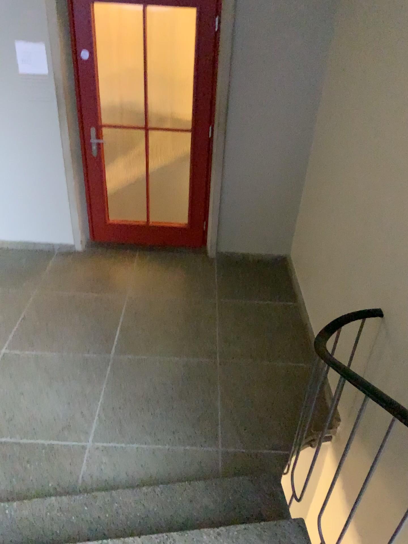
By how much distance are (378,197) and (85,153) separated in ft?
8.30

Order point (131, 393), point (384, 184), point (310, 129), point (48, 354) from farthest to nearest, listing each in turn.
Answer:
point (310, 129) → point (48, 354) → point (131, 393) → point (384, 184)

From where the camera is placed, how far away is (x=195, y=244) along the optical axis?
4.25 meters

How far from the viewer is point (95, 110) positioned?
3.65m

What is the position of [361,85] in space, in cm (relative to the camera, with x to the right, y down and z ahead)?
(89, -102, 254)

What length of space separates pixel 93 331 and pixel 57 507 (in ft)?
4.47

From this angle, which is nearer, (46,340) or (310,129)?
(46,340)

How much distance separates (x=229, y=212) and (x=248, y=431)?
77.0 inches

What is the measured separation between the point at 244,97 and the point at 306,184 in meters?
0.87

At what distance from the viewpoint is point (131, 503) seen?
2098 mm

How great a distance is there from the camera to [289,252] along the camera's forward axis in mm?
4172

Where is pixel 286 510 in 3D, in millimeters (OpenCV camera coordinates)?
(389, 1135, 2105)

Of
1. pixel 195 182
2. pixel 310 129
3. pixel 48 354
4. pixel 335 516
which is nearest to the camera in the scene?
pixel 335 516

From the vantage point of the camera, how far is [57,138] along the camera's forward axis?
359cm

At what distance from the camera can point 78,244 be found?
4.13 meters

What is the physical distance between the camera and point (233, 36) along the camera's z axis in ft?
10.6

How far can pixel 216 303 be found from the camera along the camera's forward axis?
11.9 feet

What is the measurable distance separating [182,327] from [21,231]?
5.94 feet

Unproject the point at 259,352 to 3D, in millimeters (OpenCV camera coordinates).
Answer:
(394, 608, 3178)

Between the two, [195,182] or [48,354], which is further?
[195,182]

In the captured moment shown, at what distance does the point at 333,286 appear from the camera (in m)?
2.89

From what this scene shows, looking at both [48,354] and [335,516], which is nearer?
[335,516]

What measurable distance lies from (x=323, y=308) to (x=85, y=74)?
2510 millimetres
